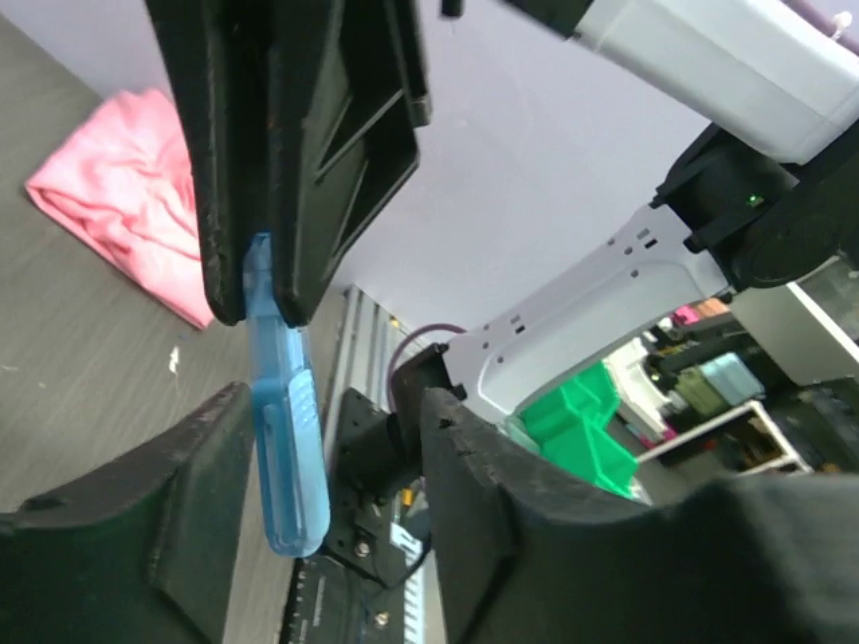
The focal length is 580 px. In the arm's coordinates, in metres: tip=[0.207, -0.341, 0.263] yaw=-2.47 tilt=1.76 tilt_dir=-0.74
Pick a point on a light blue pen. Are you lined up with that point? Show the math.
Light blue pen: pixel (283, 396)
Spot straight below the gripper: (314, 414)
Error right in the image ~ -0.011 m
Error up in the image ~ -0.001 m
Image right, in the arm's axes = (cos(yaw), sin(yaw)) = (cos(-2.47), sin(-2.47)) = (-0.783, -0.622)
Image up, in the arm's axes = (-sin(yaw), cos(yaw)) = (0.622, -0.783)
Move = error right * image right + error up * image up = -0.011 * (-0.783, -0.622) + (-0.001) * (0.622, -0.783) = (0.008, 0.008) m
New position = tip + move = (0.207, -0.341) + (0.008, 0.008) = (0.215, -0.333) m
Length of the move = sqrt(0.008**2 + 0.008**2) = 0.011 m
Lined up (within 0.02 m)? 0.011 < 0.02, so yes
